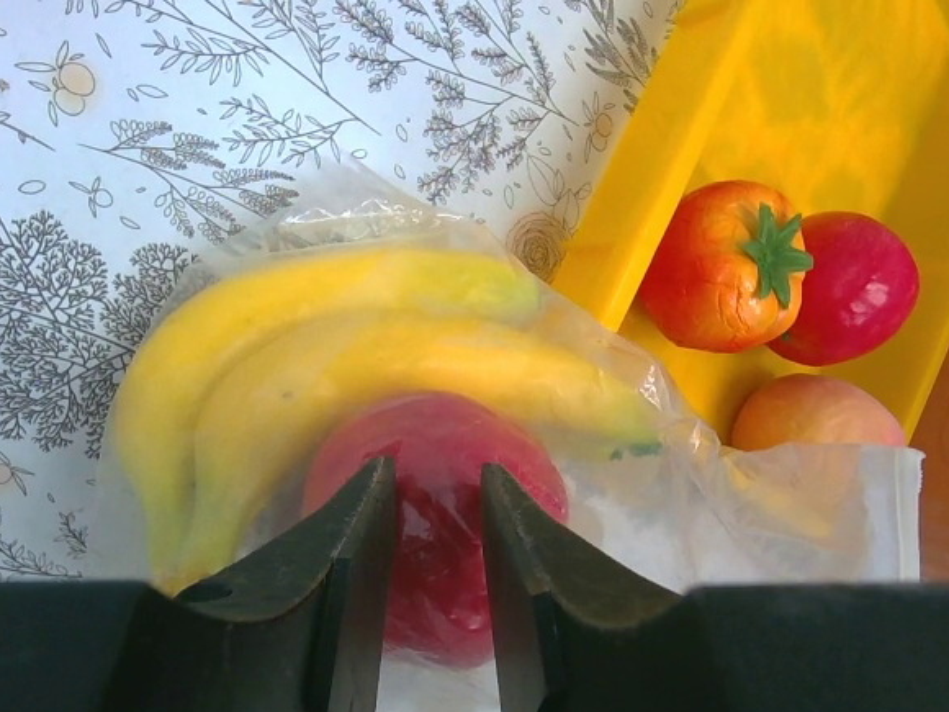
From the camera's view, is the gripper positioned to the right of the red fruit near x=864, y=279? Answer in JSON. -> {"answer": false}
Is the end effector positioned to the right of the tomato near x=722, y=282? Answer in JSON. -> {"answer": false}
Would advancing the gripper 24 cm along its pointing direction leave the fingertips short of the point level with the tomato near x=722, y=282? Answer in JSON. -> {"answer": false}
